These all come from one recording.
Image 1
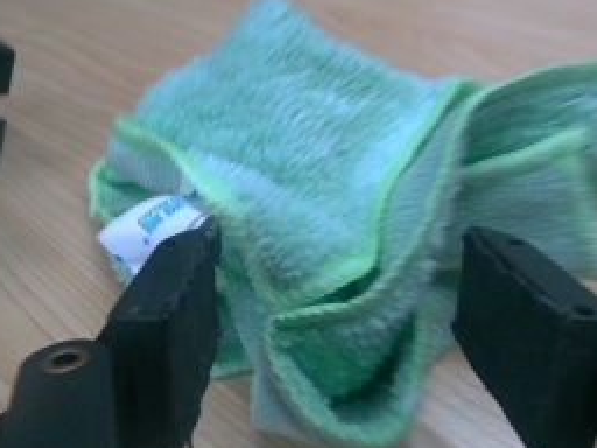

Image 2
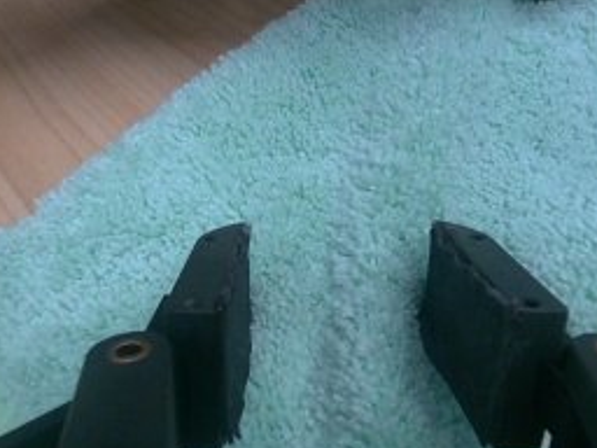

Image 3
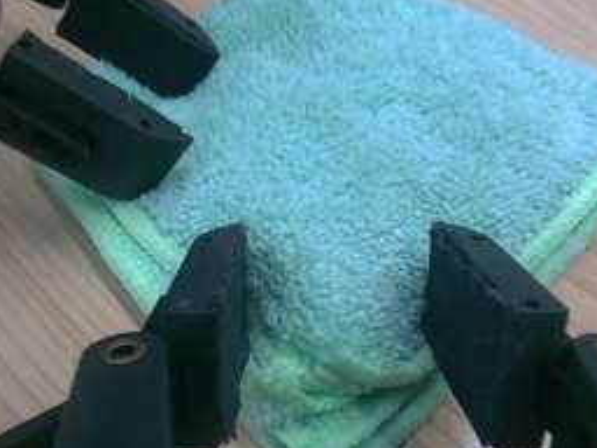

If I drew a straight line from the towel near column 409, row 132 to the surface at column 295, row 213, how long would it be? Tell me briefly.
About 3.3 cm.
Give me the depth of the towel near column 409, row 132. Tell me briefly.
I'd estimate 11.0 cm.
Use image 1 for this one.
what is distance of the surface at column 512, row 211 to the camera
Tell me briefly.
It's roughly 12.8 cm from the lens.
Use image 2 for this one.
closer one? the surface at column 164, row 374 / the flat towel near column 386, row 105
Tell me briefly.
The surface at column 164, row 374 is nearer the lens.
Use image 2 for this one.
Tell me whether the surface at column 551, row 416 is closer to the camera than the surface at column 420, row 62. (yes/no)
Yes
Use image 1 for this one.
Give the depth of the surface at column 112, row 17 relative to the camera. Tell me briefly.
35.0 cm or so.
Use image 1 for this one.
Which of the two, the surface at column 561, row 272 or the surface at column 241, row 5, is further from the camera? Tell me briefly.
Looks like the surface at column 241, row 5.
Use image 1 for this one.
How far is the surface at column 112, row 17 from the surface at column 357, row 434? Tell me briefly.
Around 32.9 cm, point to point.
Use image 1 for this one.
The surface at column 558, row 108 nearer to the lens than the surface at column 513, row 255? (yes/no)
No
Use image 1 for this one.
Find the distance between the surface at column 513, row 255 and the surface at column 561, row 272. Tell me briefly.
0.8 cm or so.
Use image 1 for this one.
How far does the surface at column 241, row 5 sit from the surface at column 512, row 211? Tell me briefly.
Somewhere around 26.6 cm.
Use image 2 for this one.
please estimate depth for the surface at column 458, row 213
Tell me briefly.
I'd say 10.7 cm.
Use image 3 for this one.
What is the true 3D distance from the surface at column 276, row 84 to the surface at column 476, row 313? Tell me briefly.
Around 8.8 cm, point to point.
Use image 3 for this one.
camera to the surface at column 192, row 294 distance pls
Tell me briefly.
It's roughly 7.0 cm from the lens.
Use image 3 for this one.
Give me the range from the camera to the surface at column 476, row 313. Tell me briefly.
It's roughly 7.3 cm from the lens.
